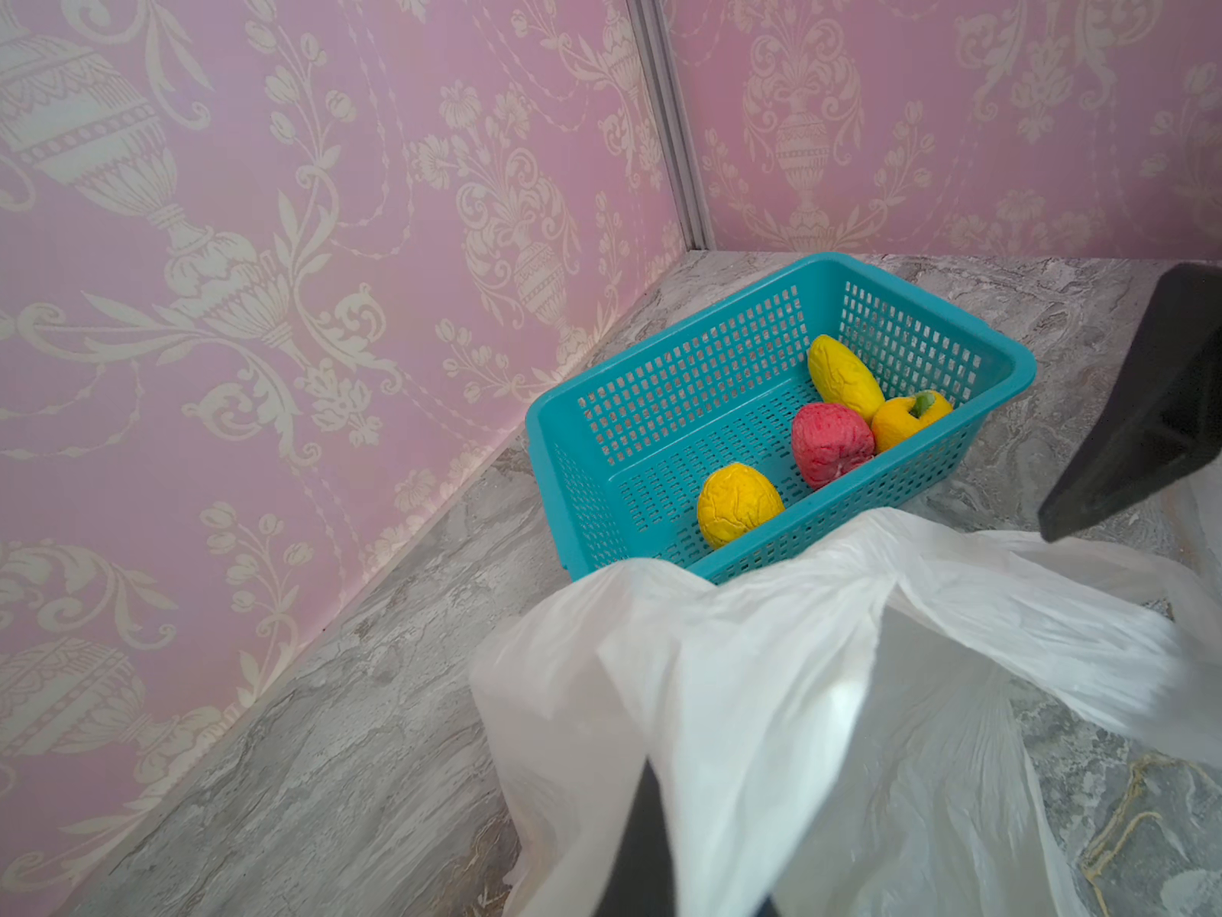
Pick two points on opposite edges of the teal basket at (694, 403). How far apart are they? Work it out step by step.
Actual span ≈ 35.5 cm
Edges: (553, 536), (974, 317)
Apparent span = √((974 − 553)² + (536 − 317)²) = 475 px
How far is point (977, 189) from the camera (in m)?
0.650
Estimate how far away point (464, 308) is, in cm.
59.6
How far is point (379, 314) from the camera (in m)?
0.523
